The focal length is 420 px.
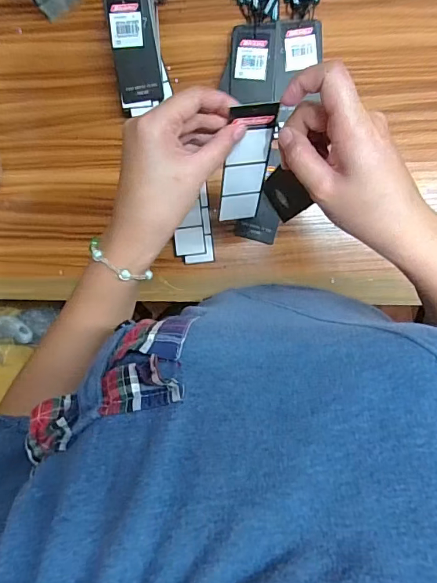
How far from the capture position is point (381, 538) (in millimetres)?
160

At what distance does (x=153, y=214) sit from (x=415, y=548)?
0.22 meters

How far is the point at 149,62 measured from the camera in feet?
1.50

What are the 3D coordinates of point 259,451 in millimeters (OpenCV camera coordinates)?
(16, 66, 181)

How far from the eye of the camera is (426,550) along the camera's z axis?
156 mm

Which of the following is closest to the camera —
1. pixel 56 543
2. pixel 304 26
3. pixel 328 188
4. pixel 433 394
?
pixel 56 543

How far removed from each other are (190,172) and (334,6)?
1.189ft

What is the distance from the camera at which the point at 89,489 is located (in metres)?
0.16

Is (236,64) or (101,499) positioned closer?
(101,499)

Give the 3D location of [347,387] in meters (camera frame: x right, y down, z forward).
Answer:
(0.059, 0.044, 0.203)

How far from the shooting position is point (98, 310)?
0.998 ft

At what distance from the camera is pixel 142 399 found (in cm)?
18.8

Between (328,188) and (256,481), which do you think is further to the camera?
(328,188)

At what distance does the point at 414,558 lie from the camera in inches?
6.09

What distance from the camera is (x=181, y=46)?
1.626 feet

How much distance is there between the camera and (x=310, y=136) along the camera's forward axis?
28.3 cm

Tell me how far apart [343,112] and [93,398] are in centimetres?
20.6

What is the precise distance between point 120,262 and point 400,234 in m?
0.18

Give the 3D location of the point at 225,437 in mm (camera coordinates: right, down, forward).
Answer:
(3, 61, 183)

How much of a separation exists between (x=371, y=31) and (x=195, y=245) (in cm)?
32.7

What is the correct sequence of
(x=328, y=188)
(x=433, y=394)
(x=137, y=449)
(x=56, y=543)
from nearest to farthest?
(x=56, y=543) → (x=137, y=449) → (x=433, y=394) → (x=328, y=188)

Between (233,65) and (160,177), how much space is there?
0.28 metres

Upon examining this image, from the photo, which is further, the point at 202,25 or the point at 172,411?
the point at 202,25
